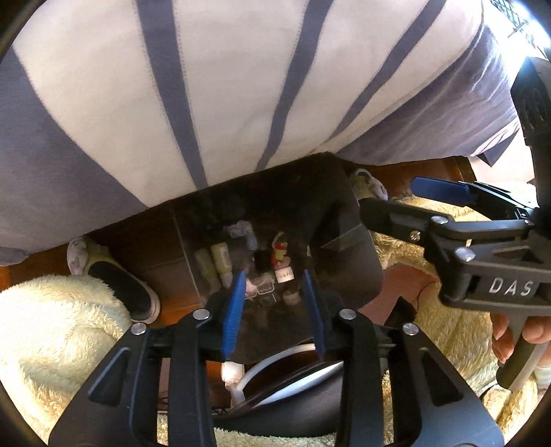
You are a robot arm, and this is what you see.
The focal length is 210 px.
How much distance separates the camera from the point at (335,365)? A rough figure will do.
=> As far as I can tell, the point at (335,365) is 0.22 m from the camera.
depth of the point at (330,197)
A rough figure will do.
=> The point at (330,197) is at a depth of 0.23 m.
Quick one: depth of the point at (122,120)? A rough figure will do.
=> Along the camera's viewing axis, the point at (122,120) is 0.06 m out.
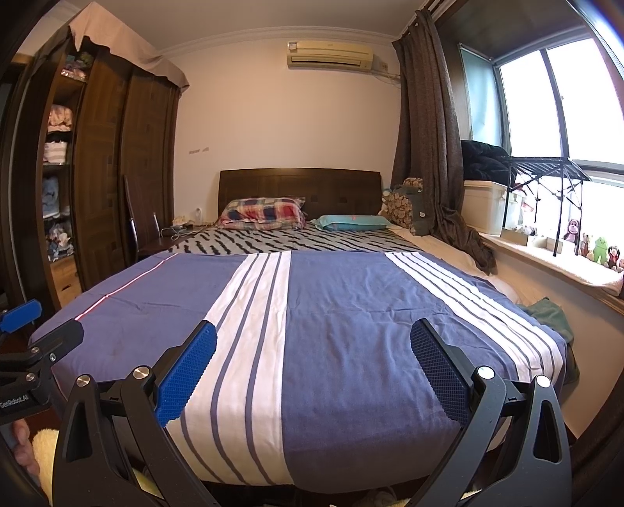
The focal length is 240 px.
How much distance separates the camera from the point at (417,183)? A rough figure will do.
=> As far as I can tell, the point at (417,183) is 1.76 m from the camera.
depth of the point at (195,214)
A rough figure will do.
=> The point at (195,214) is at a depth of 2.17 m.
Quick one: depth of the point at (249,128)? A rough figure will do.
=> Along the camera's viewing axis, the point at (249,128) is 1.99 m out.
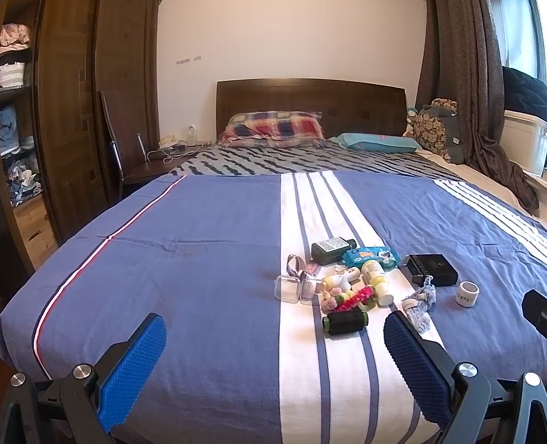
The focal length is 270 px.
How much distance separates the camera from the point at (431,142)? A rough figure will do.
=> As far as I can tell, the point at (431,142) is 1.59 m from the camera.
depth of the point at (125,391)
A rough figure will do.
=> The point at (125,391) is at a depth of 0.06 m.
Quick one: depth of the point at (254,306)? A rough figure will do.
=> Along the camera's viewing axis, the point at (254,306) is 0.35 m out.
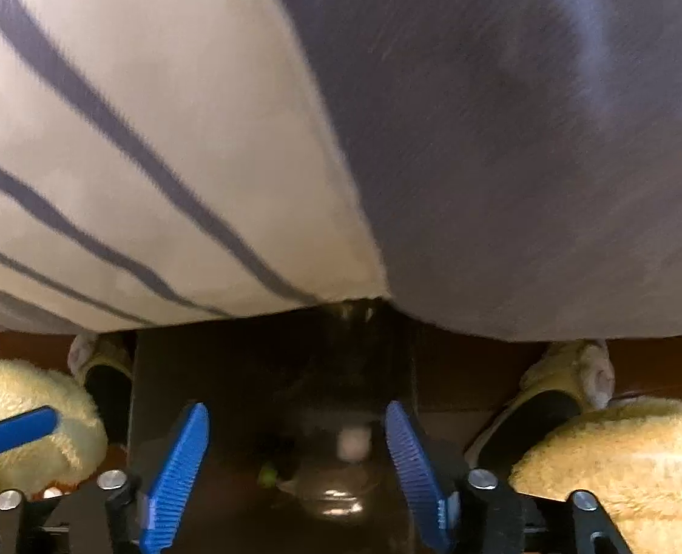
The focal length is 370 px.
How much distance separates the camera from the point at (491,333)? A rough figure will do.
=> As far as I can tell, the point at (491,333) is 0.19 m from the camera.
depth of the point at (73,338)
A rough figure will do.
=> The point at (73,338) is at a depth of 0.46 m.
Quick one: depth of the point at (179,162)? A rough figure will do.
=> Along the camera's viewing axis, the point at (179,162) is 0.08 m out.
